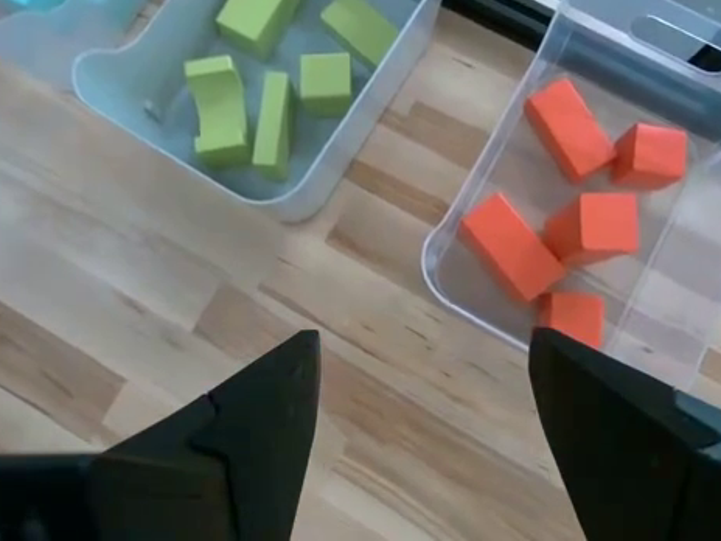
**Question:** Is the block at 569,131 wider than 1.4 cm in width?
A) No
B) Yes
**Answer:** B

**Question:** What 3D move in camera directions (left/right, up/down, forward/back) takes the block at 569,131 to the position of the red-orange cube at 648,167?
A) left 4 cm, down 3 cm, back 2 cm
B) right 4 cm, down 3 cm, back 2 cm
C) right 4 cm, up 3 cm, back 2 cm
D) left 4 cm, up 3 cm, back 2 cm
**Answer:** B

